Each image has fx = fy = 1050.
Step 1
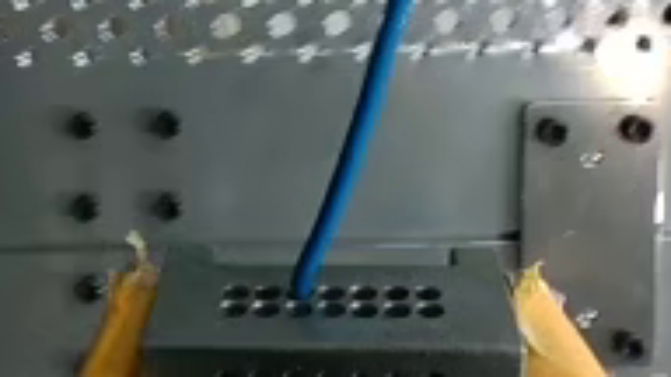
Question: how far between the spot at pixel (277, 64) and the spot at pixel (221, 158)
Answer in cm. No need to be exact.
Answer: 4 centimeters

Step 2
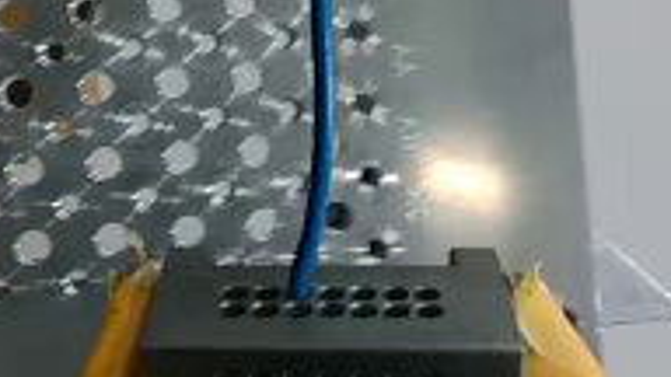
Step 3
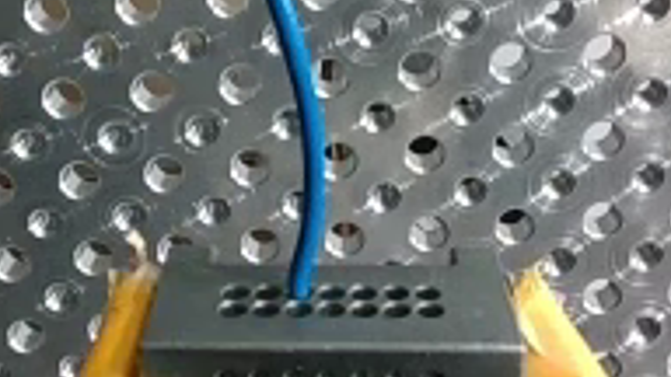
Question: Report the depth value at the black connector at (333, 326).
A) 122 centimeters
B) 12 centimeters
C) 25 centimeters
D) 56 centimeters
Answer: B

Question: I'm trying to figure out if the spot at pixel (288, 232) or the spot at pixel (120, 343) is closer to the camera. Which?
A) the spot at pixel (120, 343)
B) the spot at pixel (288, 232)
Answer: A

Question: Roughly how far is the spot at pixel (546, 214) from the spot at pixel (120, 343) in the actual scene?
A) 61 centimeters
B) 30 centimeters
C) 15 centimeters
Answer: C

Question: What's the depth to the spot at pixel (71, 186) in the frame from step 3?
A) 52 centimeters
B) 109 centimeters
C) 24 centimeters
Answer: C

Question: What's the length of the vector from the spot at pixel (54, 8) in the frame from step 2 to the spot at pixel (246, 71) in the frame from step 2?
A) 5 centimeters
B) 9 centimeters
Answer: A

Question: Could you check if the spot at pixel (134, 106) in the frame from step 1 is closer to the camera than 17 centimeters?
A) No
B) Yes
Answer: A

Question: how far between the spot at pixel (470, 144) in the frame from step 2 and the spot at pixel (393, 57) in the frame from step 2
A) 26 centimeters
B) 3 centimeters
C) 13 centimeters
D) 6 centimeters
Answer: B

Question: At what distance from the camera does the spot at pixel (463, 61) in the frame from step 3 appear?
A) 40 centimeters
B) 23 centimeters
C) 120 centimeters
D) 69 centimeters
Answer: B

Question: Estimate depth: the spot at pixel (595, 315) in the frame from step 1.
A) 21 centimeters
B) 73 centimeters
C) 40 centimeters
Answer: C

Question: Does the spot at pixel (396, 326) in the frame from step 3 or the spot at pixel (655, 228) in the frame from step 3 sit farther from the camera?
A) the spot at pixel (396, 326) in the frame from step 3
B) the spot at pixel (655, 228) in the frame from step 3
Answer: B

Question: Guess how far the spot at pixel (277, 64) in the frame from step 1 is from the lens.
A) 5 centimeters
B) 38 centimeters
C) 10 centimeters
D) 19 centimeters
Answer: B

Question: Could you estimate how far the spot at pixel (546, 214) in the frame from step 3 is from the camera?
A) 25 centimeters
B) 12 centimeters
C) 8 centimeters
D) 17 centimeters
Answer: A

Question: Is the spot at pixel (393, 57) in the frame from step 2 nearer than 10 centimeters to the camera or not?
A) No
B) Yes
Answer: A

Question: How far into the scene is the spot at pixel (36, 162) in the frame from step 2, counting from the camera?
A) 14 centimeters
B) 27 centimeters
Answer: B

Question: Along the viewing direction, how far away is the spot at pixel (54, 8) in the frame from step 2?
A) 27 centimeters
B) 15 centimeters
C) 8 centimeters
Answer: A

